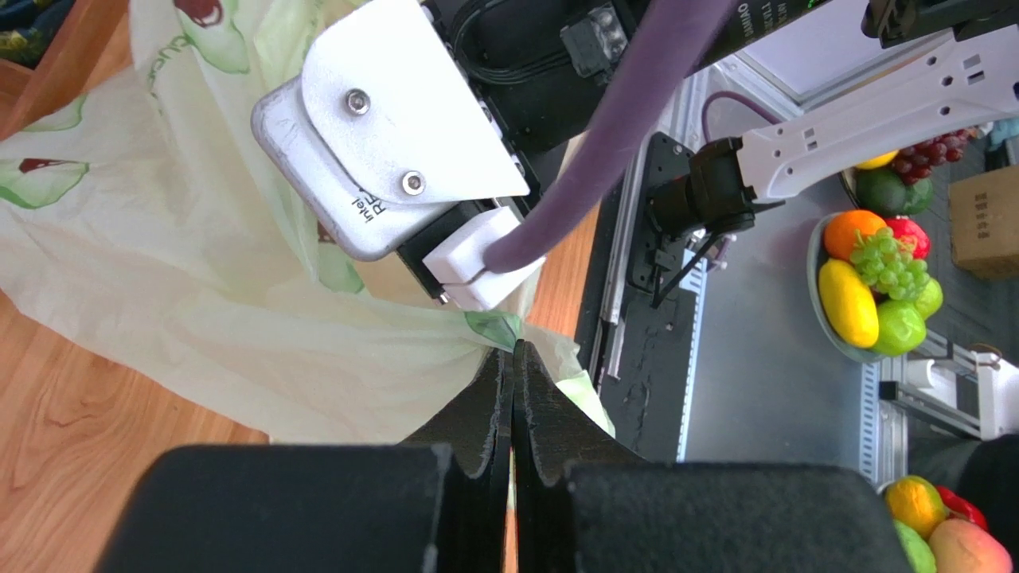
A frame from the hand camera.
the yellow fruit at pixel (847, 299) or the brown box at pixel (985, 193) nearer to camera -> The yellow fruit is nearer the lens.
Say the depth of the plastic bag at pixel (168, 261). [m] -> Roughly 0.272 m.
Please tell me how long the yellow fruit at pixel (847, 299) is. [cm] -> That's around 12.5 cm.
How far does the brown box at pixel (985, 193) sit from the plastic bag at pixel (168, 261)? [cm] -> It's about 355.6 cm.
